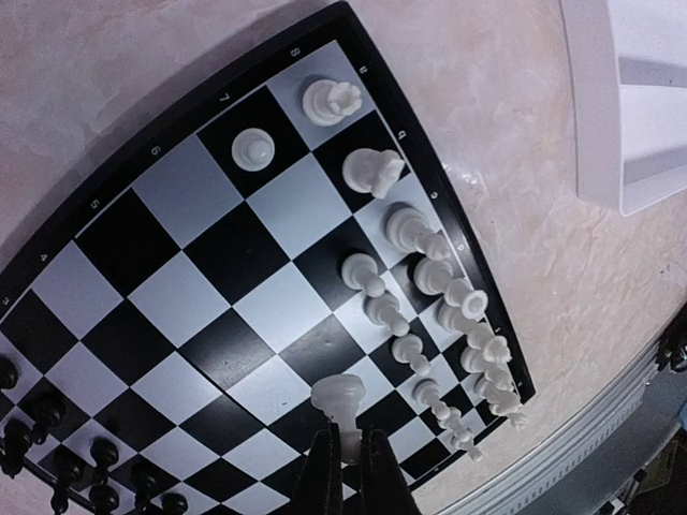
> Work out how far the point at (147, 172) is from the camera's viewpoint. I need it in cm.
About 13 cm
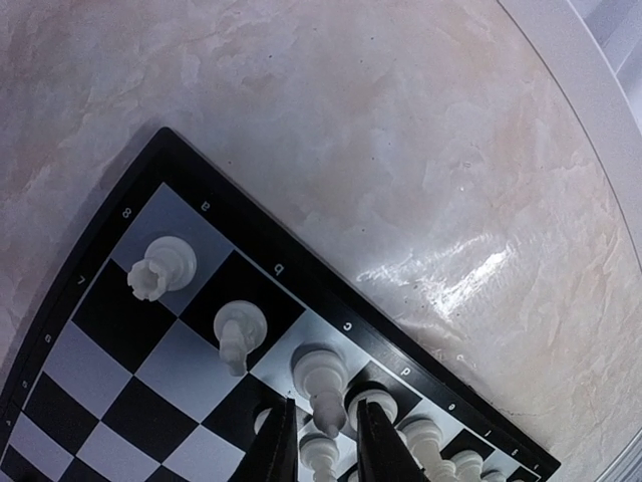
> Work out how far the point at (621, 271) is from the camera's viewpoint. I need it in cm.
About 16 cm
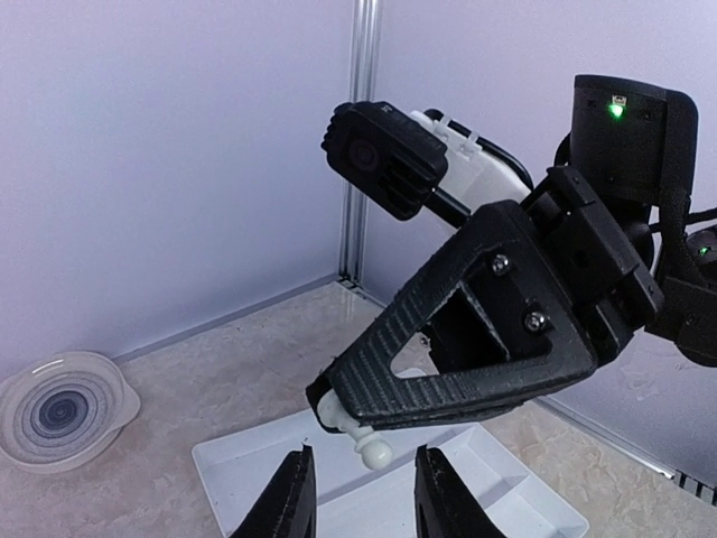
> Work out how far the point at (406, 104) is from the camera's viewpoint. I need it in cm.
About 56 cm
